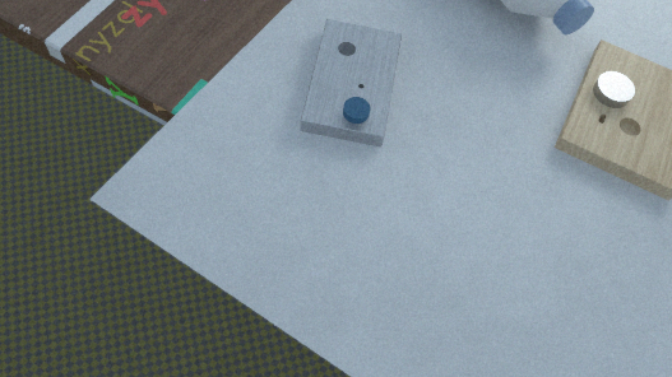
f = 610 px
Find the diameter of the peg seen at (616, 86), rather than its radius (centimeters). 3.0
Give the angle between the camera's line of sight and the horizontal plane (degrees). 61
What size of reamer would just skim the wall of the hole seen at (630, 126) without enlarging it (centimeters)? 1.7
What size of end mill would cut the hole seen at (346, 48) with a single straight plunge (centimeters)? 1.4
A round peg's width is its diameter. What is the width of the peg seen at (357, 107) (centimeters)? 2.0
